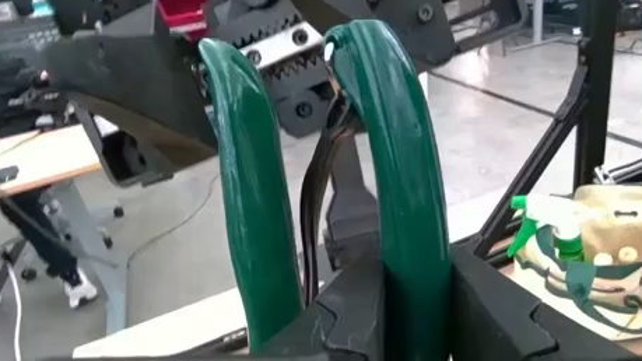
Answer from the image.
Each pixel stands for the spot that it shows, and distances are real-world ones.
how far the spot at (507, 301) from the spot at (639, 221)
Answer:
549 mm
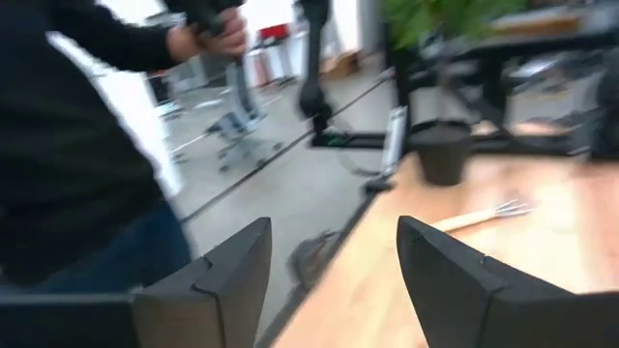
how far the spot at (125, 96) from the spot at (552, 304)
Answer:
2841 mm
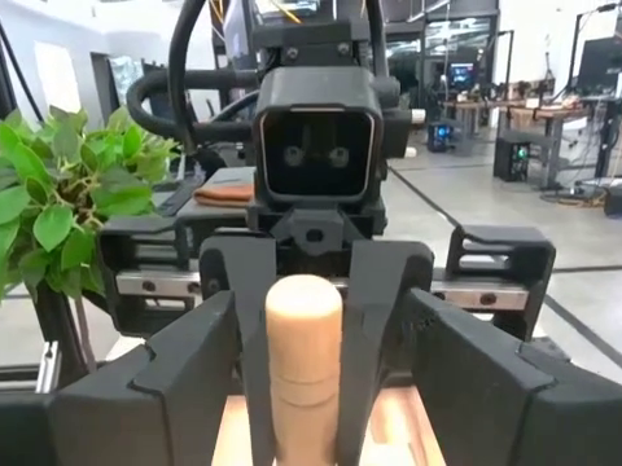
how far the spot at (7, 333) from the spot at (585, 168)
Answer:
5437 mm
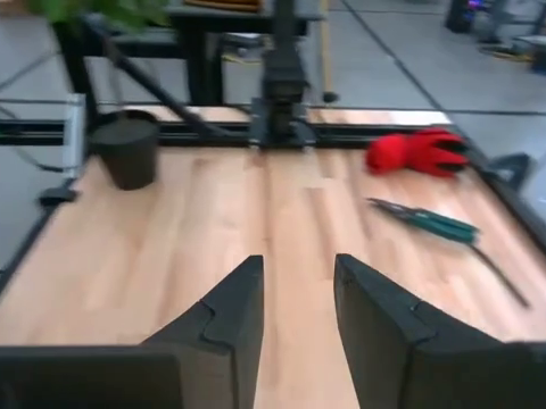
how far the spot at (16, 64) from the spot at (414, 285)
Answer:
4148 mm
